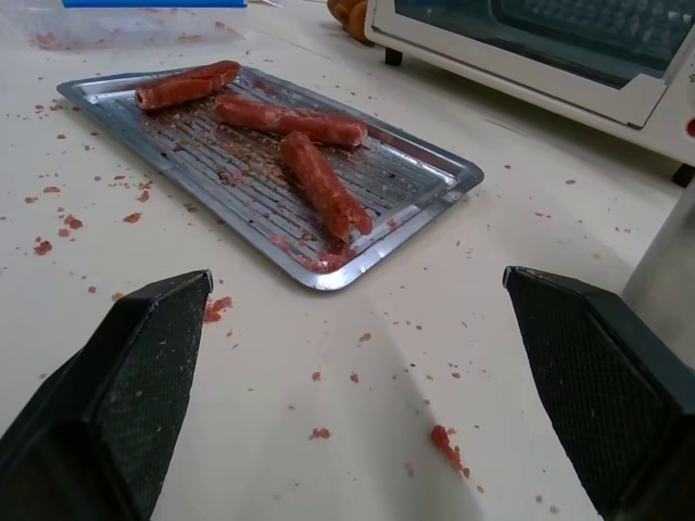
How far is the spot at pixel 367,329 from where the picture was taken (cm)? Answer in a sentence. From the viewpoint of this photo, the spot at pixel 367,329 is 16 cm away.
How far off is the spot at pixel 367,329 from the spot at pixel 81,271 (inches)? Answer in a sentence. The spot at pixel 81,271 and the spot at pixel 367,329 are 4 in apart.
